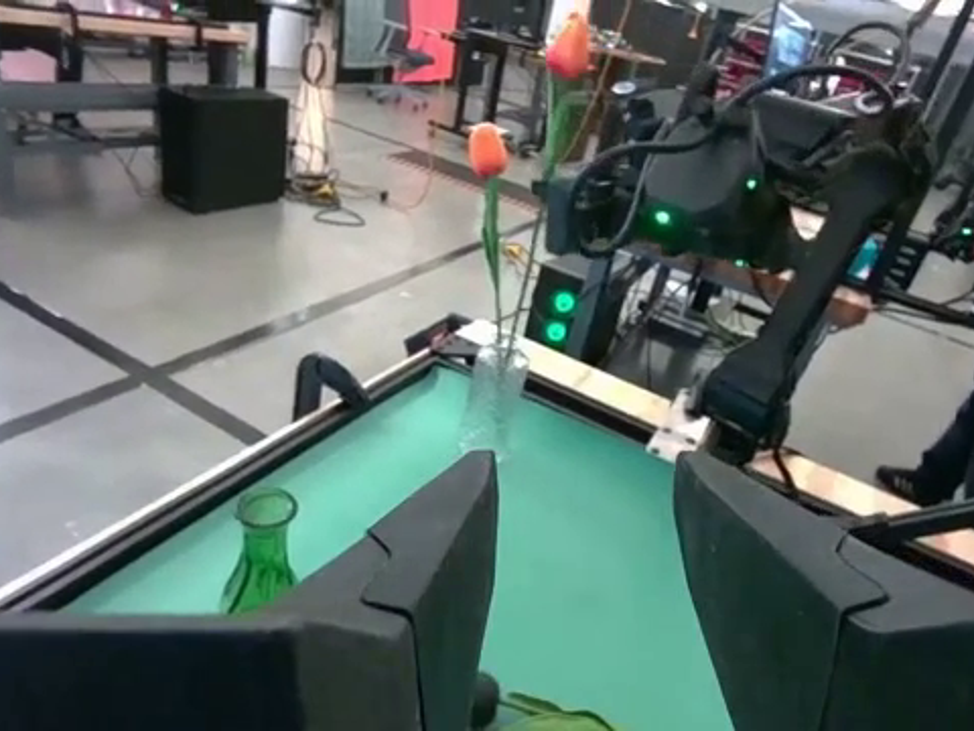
Right now, the green vase at (260, 579) is thirty-eight centimetres from the gripper tips.
